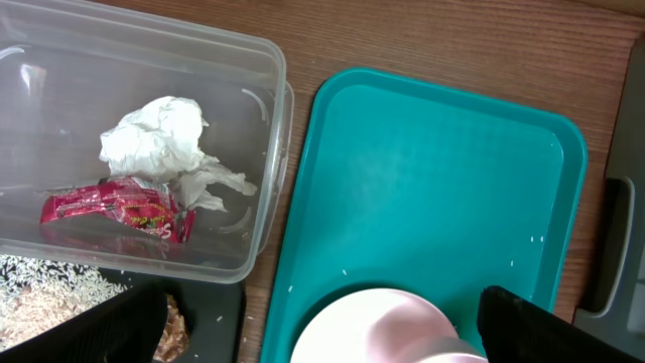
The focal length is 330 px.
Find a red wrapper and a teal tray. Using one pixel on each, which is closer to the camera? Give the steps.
Red wrapper: at (133, 201), depth: about 28.6 cm
Teal tray: at (441, 171), depth: about 35.7 cm
Depths: 28.6 < 35.7
Closer to the camera: red wrapper
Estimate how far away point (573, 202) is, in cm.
35.8
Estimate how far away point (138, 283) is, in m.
0.335
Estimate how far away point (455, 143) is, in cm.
35.7
